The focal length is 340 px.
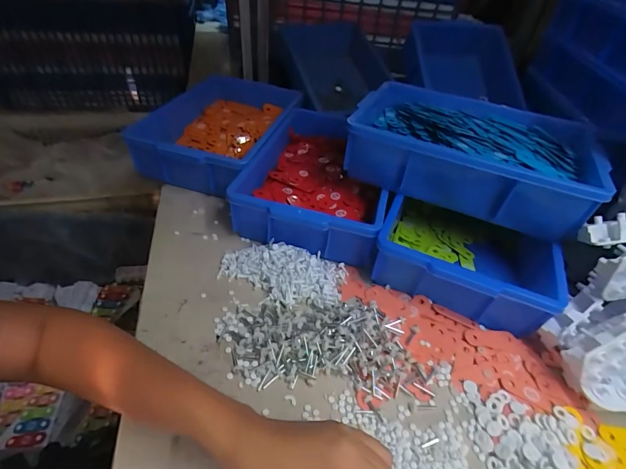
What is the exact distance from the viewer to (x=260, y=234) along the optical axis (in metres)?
0.569

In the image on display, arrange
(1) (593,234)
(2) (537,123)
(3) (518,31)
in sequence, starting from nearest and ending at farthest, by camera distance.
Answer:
(1) (593,234) → (2) (537,123) → (3) (518,31)

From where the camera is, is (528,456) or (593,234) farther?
(593,234)

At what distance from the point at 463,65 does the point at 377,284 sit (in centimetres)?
74.7

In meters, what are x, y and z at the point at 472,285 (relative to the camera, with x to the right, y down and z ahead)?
(0.203, 0.065, 0.435)

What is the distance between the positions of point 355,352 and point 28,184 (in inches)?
49.65

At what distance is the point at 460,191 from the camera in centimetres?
50.5

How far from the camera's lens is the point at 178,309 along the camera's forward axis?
46.5 cm

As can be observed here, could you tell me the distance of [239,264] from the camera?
52.3 centimetres

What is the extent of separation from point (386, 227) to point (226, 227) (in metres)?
0.277

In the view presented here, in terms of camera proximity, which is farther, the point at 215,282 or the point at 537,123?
the point at 537,123

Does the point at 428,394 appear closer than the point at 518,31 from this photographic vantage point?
Yes

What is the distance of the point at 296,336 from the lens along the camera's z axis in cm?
43.5

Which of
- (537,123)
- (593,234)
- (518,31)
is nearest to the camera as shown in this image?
(593,234)

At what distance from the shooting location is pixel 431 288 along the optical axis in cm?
48.3

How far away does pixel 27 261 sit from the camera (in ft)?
3.348

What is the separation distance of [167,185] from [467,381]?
0.586 meters

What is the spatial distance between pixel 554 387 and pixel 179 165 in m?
0.645

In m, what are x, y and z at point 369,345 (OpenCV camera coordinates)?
(0.072, 0.140, 0.431)

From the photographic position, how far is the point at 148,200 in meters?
1.080

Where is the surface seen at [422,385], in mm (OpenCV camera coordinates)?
(134, 185, 416)

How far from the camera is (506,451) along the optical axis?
1.194 feet

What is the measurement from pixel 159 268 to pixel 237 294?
12.5cm
